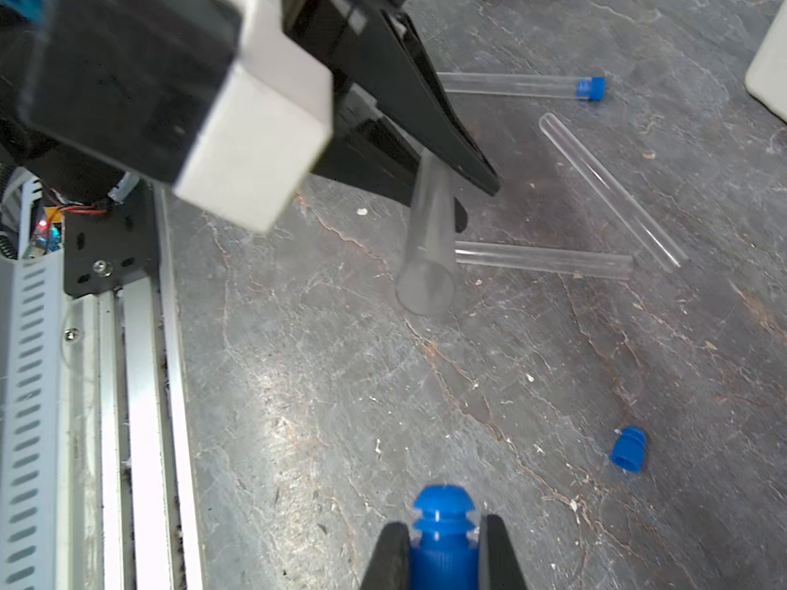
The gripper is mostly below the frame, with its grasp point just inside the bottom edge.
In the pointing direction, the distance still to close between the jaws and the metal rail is 6 inches.
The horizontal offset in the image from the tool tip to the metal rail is 8 inches left.
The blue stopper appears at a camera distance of 3 inches.
